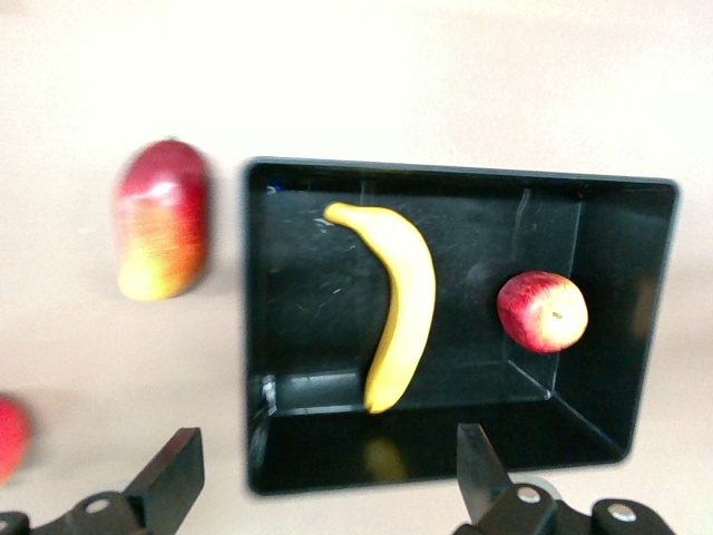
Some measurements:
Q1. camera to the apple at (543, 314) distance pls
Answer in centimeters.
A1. 35.8 centimeters

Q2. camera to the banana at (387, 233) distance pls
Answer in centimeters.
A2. 35.2 centimeters

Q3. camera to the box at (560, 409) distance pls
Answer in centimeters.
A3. 43.5 centimeters

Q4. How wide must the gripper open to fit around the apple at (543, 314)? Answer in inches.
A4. 2.9 inches

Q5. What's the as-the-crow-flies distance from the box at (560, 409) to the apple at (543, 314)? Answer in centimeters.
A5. 13.9 centimeters

